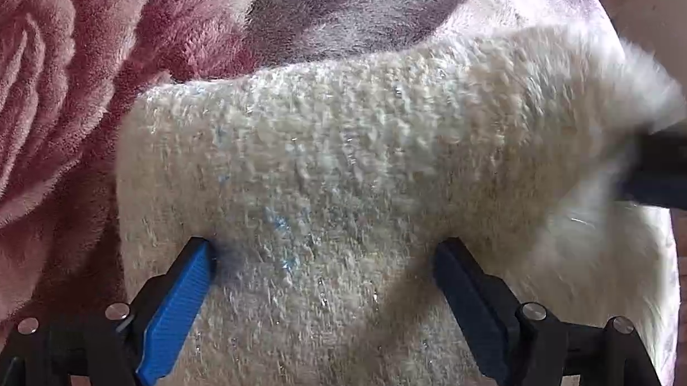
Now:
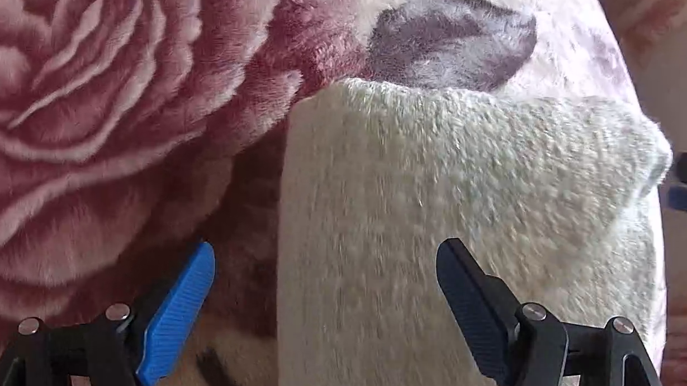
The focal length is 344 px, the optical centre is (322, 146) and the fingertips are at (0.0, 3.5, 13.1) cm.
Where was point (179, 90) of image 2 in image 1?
[58, 118]
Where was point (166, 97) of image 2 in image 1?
[49, 128]
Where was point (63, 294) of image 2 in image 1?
[1, 335]
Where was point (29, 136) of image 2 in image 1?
out of view
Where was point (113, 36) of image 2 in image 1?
[5, 76]
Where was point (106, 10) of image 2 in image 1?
out of view
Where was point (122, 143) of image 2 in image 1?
[20, 182]
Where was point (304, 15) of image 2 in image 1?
[174, 7]
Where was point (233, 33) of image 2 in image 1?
[102, 45]
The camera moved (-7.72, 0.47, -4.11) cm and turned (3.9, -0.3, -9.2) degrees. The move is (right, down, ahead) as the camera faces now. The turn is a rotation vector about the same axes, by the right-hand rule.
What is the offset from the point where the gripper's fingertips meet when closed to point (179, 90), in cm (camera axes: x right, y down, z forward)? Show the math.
Match in image 1: (58, 118)
Lens distortion: too large to triangulate
Estimated depth ≈ 23.6 cm
Right of the camera ≈ -10.6 cm
Down from the camera ≈ -4.2 cm
Offset = (right, down, depth) - fingertips = (-10.6, -4.2, 23.6) - (0.0, 3.5, 13.1) = (-10.6, -7.7, 10.5) cm
Between the fingers? no
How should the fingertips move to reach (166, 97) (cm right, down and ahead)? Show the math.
Match in image 1: (49, 128)
Lens distortion: too large to triangulate
Estimated depth ≈ 23.2 cm
Right of the camera ≈ -11.5 cm
Down from the camera ≈ -3.6 cm
Offset = (right, down, depth) - fingertips = (-11.5, -3.6, 23.2) - (0.0, 3.5, 13.1) = (-11.5, -7.1, 10.1) cm
Between the fingers? no
